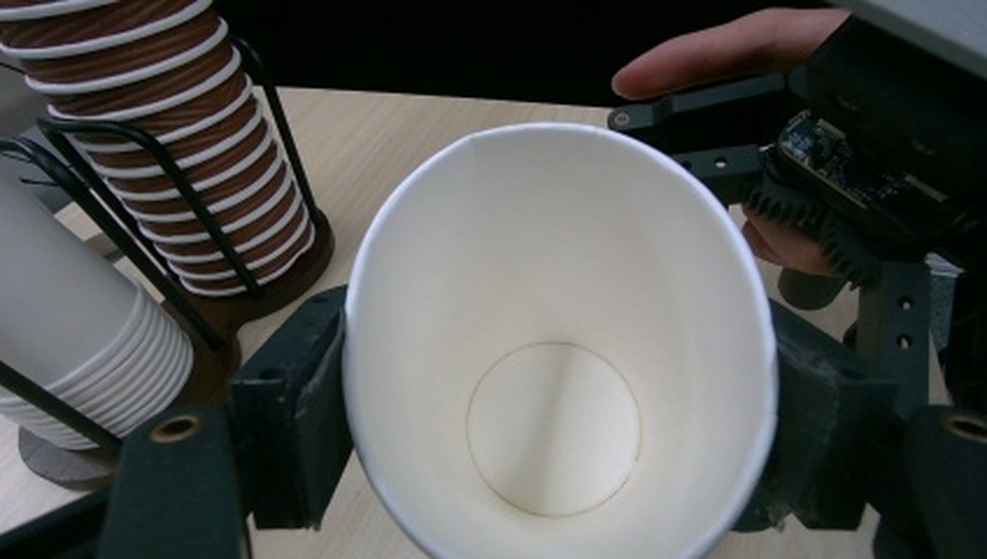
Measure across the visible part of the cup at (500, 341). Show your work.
True size ≈ 6.3 cm
Endpoints: (348, 341), (774, 341)
Apparent size = 774 − 348 = 426 px
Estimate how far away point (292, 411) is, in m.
0.07
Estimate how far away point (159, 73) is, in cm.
21.5
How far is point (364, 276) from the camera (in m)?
0.08
